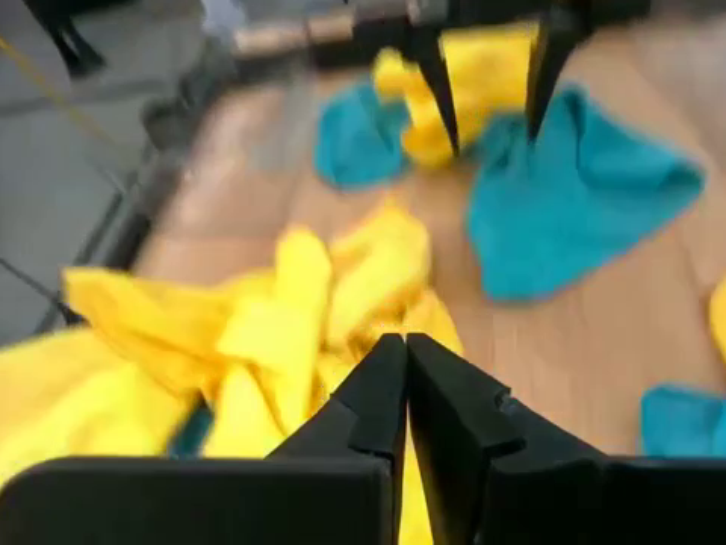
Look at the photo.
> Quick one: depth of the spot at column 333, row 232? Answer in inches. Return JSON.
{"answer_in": 18.2}
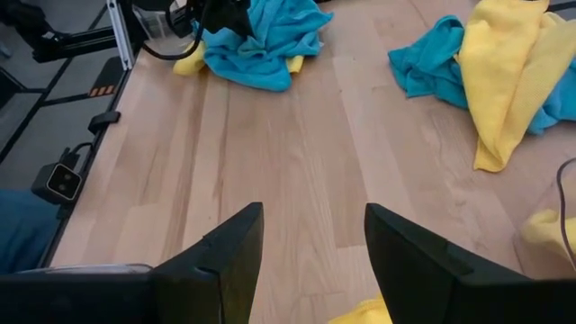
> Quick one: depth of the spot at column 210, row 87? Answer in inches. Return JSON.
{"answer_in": 21.2}
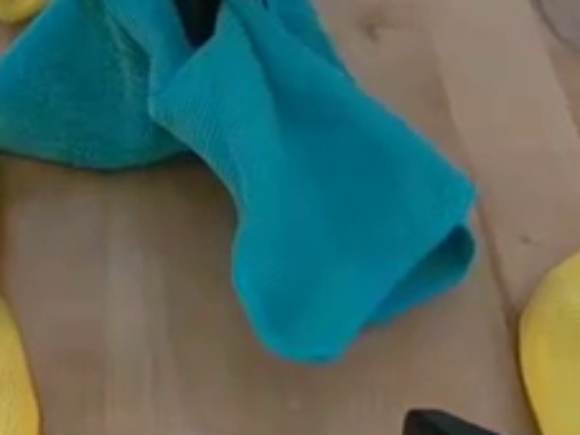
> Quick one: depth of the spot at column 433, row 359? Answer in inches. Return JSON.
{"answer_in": 11.5}
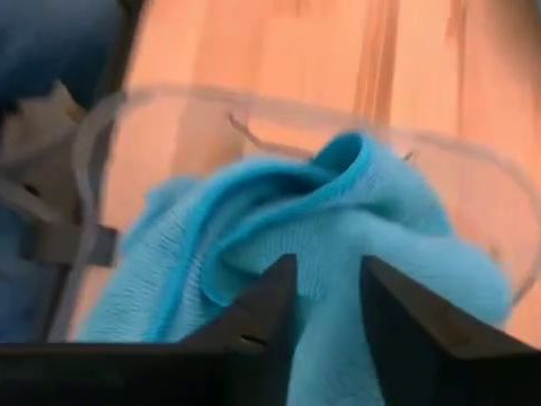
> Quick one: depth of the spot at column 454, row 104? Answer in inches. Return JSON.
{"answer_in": 9.3}
